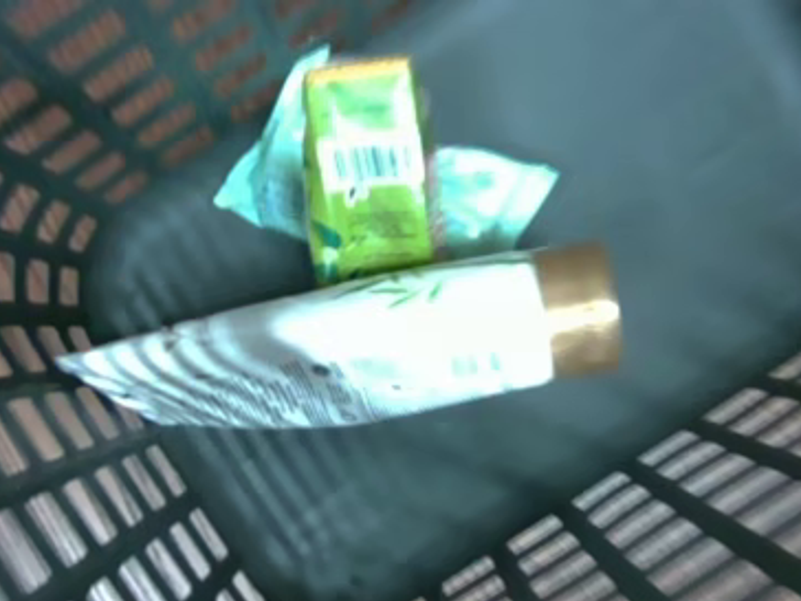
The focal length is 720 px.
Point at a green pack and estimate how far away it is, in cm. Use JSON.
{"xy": [366, 133], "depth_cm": 26.3}
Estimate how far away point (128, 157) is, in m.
0.298
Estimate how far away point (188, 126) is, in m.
0.303
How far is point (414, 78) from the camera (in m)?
0.259
